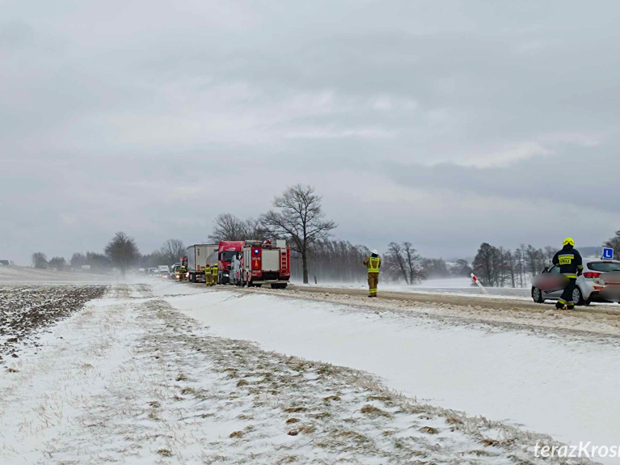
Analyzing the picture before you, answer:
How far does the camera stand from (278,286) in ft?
145

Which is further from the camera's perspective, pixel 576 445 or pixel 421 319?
pixel 421 319

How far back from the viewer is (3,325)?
20.8 m

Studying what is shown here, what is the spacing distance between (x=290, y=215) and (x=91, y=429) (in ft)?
180

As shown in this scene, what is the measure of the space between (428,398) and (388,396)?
65cm

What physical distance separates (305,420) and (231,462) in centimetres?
133

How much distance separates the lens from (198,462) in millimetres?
6129

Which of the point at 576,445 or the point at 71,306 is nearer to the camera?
the point at 576,445

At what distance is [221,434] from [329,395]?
5.91ft

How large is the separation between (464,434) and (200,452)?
110 inches

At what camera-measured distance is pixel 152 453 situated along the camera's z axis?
21.3 ft

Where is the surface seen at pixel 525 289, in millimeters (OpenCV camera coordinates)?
(14287, 3818, 39083)

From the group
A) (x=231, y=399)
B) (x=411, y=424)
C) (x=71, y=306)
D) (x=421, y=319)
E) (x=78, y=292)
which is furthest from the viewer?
(x=78, y=292)

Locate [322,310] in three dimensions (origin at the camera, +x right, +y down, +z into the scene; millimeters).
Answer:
(421, 2525, 19230)

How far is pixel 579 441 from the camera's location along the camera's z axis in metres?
5.61

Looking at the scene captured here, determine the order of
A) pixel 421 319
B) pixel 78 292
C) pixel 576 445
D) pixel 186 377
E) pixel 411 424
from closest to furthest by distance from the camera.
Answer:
pixel 576 445 < pixel 411 424 < pixel 186 377 < pixel 421 319 < pixel 78 292

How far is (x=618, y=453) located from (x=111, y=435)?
18.3ft

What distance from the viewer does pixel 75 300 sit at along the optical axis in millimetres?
37025

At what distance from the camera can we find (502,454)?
5.36m

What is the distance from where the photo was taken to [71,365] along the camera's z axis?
41.4ft

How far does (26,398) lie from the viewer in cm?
963

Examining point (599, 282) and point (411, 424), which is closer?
point (411, 424)

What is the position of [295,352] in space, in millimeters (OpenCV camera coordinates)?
(-321, 2667, 13100)
